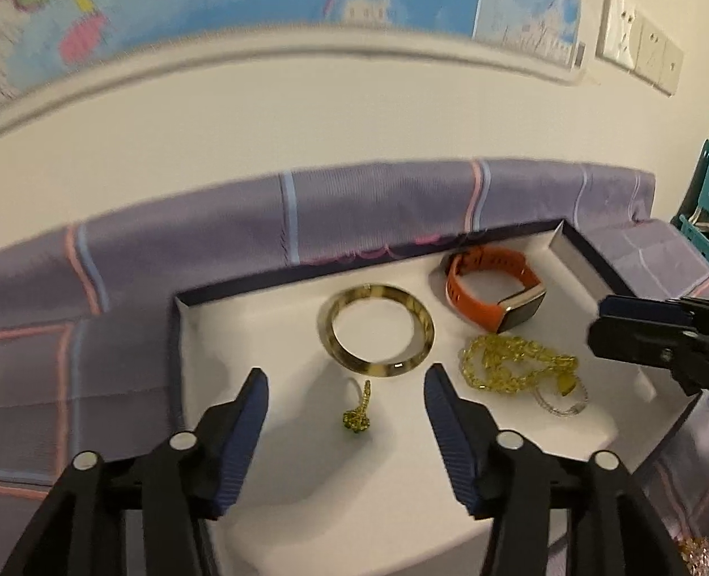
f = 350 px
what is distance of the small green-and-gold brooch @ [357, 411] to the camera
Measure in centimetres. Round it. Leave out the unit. 16
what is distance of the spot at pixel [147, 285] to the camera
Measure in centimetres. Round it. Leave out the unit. 23
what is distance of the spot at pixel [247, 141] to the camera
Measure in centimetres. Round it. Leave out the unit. 22
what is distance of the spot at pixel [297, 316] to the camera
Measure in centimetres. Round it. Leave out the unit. 20
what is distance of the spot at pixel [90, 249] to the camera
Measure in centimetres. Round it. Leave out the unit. 20
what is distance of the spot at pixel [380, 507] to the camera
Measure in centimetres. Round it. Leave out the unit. 13
